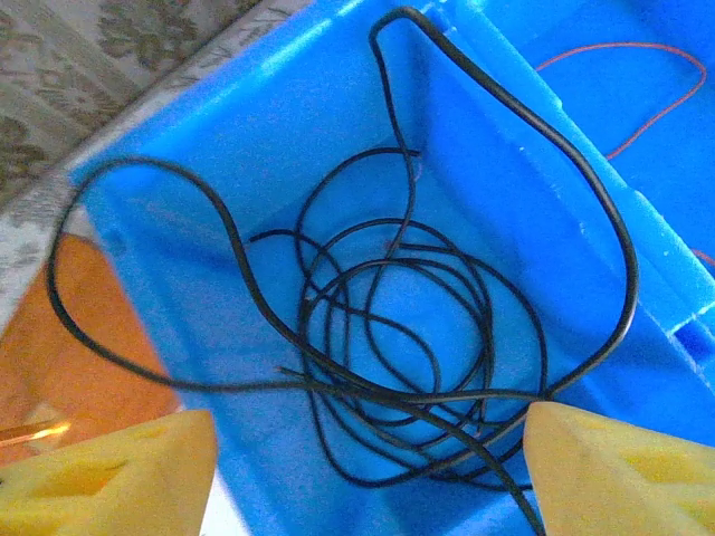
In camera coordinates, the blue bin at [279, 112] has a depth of 186mm.
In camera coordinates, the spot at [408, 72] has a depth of 189mm.
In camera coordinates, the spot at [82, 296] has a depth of 263mm.
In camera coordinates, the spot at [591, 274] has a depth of 147mm.
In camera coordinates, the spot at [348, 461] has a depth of 228mm.
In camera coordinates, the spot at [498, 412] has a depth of 233mm.
